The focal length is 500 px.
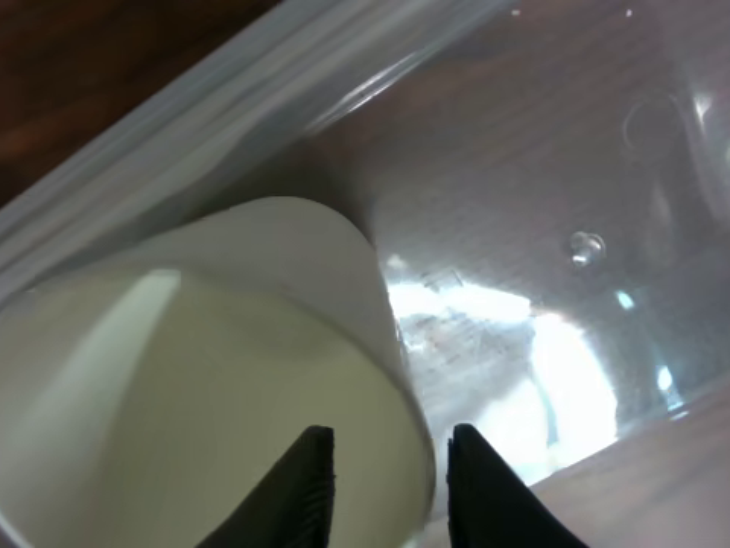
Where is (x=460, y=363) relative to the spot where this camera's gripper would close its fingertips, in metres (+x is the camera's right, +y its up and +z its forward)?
(0.032, 0.002, 0.081)

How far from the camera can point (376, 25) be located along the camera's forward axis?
13.6cm

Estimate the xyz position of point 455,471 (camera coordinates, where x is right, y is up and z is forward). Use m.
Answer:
(0.016, -0.034, 0.084)

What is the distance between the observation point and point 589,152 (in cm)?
15.0

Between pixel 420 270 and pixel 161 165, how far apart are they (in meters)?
0.086

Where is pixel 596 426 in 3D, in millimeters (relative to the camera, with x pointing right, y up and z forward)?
(90, -59, 188)

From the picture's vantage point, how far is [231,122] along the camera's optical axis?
0.475 ft

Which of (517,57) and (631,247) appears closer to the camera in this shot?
(517,57)

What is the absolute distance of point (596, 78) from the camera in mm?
142

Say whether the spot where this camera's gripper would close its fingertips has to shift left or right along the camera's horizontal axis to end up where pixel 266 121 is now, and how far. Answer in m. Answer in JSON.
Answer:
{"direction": "left", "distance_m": 0.030}

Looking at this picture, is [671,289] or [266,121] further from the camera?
[671,289]

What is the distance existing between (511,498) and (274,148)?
0.117 m

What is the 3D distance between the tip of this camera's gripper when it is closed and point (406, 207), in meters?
0.082

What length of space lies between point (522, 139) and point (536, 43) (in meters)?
0.027

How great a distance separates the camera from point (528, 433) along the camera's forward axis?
0.619 feet

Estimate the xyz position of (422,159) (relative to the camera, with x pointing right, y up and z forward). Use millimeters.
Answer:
(17, 35, 150)

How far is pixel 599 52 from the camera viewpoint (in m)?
0.140

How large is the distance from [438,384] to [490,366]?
20 millimetres

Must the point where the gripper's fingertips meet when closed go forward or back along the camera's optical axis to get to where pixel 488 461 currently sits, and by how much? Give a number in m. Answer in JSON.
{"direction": "back", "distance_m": 0.020}

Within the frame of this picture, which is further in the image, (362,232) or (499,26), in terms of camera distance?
(362,232)

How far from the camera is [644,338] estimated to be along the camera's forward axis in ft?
0.574

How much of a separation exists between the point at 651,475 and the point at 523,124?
0.510 feet

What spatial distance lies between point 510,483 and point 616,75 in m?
0.126

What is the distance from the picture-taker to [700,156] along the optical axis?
0.151 meters

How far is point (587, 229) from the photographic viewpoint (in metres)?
0.159
